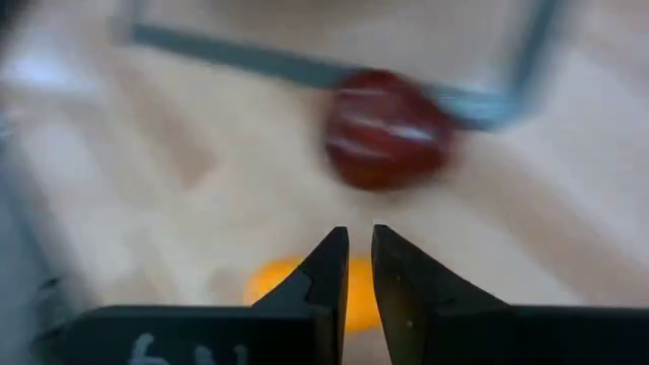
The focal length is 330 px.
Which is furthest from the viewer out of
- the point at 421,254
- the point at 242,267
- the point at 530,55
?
the point at 242,267

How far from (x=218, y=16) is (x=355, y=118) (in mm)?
210

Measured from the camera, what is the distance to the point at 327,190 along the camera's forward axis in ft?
0.846

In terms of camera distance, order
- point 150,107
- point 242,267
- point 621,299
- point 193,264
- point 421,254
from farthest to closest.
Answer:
1. point 150,107
2. point 193,264
3. point 242,267
4. point 621,299
5. point 421,254

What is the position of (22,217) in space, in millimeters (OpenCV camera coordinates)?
(-392, 42, 424)

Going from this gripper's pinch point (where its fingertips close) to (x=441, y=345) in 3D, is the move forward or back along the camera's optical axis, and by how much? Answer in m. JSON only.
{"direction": "back", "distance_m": 0.052}

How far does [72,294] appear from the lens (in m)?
0.376

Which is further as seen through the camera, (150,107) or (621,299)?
(150,107)

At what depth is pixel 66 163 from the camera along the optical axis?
0.397 metres

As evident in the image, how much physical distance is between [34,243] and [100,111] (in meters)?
0.193

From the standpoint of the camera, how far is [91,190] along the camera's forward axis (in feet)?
1.228

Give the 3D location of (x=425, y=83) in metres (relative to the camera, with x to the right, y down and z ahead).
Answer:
(0.070, -0.071, 0.232)

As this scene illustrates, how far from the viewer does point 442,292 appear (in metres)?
0.064

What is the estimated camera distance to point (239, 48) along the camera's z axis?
0.301 m

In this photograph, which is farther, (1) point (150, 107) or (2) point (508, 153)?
(1) point (150, 107)

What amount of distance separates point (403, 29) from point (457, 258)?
16.6 centimetres

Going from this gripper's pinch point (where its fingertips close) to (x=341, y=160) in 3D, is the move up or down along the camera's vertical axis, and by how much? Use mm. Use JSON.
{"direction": "up", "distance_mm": 33}

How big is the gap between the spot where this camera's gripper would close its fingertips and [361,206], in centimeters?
13.8

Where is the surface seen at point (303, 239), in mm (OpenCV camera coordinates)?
(-17, 44, 263)

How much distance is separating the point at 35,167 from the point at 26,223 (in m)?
0.072

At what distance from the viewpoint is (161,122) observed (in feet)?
1.100

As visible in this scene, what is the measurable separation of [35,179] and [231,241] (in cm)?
32.2

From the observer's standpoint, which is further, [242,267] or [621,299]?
[242,267]

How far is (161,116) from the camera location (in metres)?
0.336

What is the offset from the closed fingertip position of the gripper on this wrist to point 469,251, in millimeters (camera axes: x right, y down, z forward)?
(83, 25, 106)

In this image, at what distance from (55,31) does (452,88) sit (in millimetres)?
498

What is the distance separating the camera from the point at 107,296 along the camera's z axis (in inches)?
13.87
